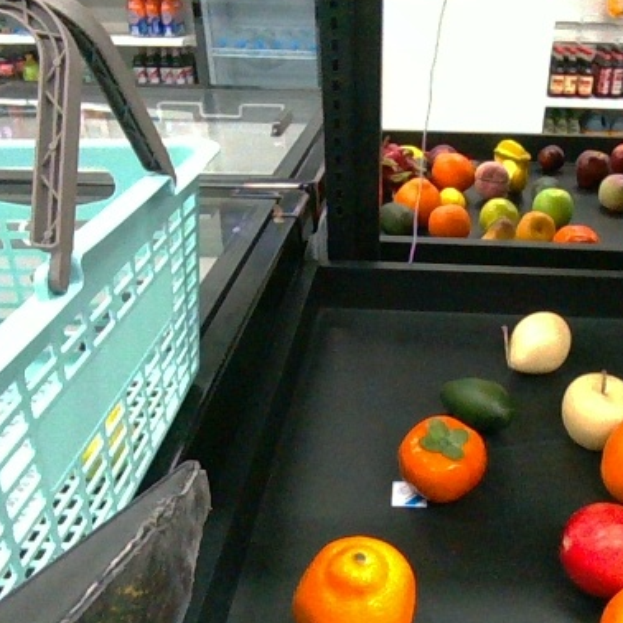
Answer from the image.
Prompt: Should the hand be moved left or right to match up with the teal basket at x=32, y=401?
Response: Left!

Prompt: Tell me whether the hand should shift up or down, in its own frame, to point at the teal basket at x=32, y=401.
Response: Go down.

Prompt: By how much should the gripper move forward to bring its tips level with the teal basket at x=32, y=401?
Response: The teal basket at x=32, y=401: 0.166 m.

